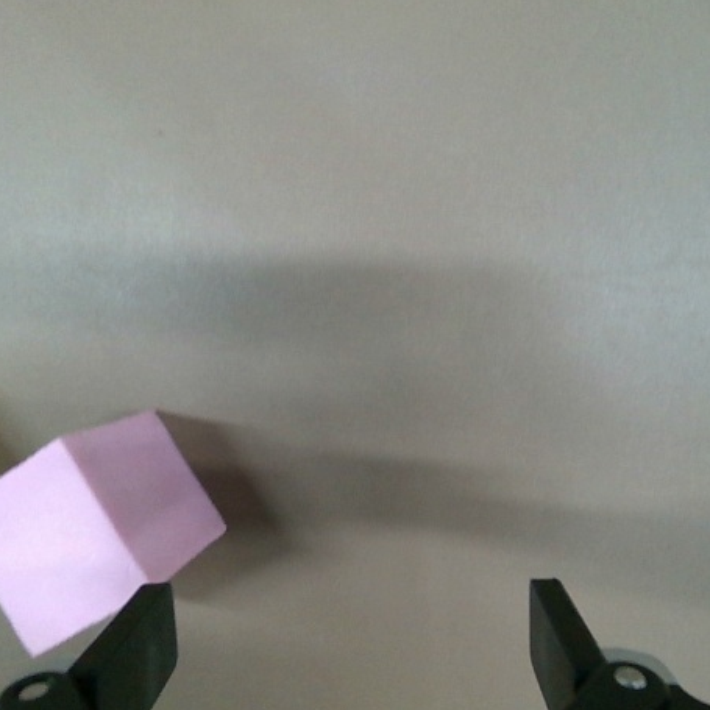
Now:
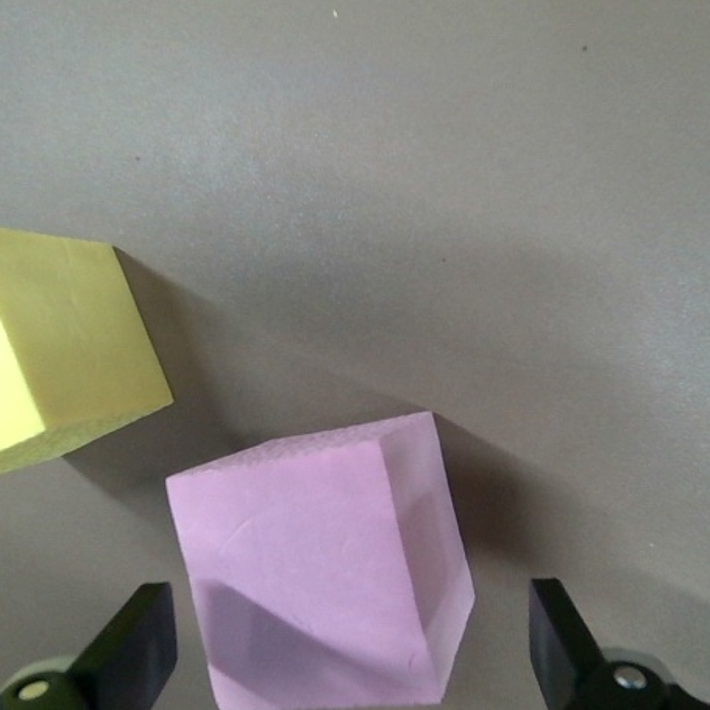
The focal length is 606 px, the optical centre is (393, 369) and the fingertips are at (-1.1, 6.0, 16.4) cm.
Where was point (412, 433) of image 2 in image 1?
[121, 427]
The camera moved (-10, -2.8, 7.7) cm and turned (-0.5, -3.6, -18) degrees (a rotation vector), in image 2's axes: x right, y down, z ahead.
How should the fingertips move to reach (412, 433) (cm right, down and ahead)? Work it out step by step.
Same point in image 1: (121, 427)
Lens distortion: small
Without the rotation = (121, 427) rotated by (0.5, 3.6, 18) degrees = (161, 342)
Parallax in x = 161 - 412 = -251 px
Pixels from centre = 161 - 393 = -232 px
Depth = (focal length × move right - pixels from centre × move ahead) / parallax = (606 × (-10) - (-232) × 7.7) / (-251) = (-6060 - (-1786.4)) / (-251) = -4273.6 / (-251) = 17.0 cm
Right of the camera = (x - centre x) × depth / focal length = (412 - 393) × 17.0 / 606 = 0.5 cm
Down from the camera = (y - centre y) × depth / focal length = (433 - 369) × 17.0 / 606 = 1.8 cm
From the fingertips = (right, down, depth) - fingertips = (0.5, 1.8, 17.0) - (-1.1, 6.0, 16.4) = (1.6, -4.2, 0.6) cm
Between the fingers? no
